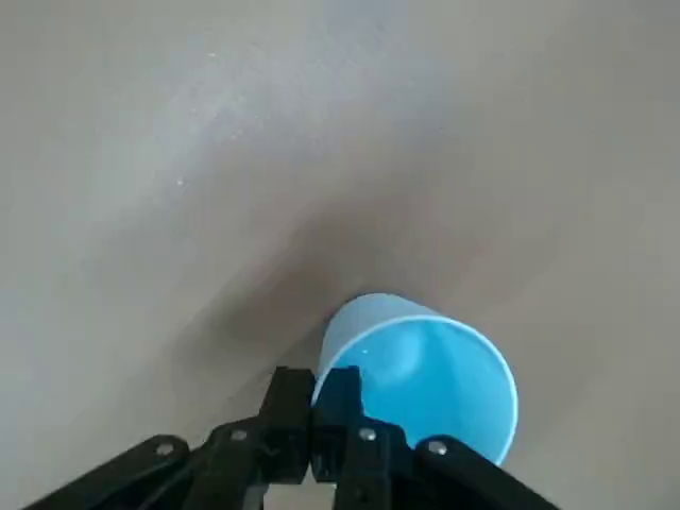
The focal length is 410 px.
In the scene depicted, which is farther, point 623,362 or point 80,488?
point 623,362

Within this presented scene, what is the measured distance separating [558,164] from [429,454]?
7.62 inches

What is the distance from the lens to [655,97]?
231 mm

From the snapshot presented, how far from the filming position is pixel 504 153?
222 mm

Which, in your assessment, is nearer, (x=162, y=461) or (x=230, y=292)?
(x=162, y=461)

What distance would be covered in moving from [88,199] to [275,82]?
103 mm

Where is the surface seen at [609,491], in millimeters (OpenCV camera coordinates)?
(187, 163, 287)

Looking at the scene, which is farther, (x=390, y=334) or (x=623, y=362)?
(x=623, y=362)

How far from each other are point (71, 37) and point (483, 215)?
21.4cm

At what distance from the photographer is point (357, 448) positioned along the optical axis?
0.096 metres

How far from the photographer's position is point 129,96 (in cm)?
18.4

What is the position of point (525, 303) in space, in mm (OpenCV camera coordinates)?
(108, 26, 243)

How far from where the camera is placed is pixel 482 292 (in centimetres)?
23.7

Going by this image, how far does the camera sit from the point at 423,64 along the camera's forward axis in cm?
20.5

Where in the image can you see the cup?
(425, 383)

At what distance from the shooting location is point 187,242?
0.202 metres

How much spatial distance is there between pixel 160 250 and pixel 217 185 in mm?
42

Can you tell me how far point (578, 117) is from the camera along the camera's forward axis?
22.5 centimetres
